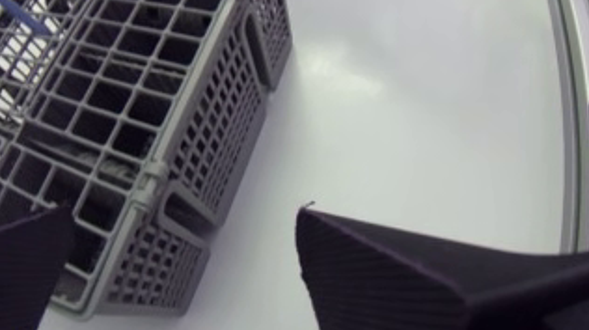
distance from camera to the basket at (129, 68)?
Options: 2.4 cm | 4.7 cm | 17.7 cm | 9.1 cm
17.7 cm
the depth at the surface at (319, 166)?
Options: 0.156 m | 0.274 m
0.274 m
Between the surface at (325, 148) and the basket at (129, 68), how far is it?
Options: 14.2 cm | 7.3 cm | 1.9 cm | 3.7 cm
14.2 cm
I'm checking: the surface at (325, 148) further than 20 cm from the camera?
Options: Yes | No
Yes
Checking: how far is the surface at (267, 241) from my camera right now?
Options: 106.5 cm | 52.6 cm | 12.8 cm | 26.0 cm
26.0 cm
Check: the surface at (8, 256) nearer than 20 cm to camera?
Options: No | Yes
Yes
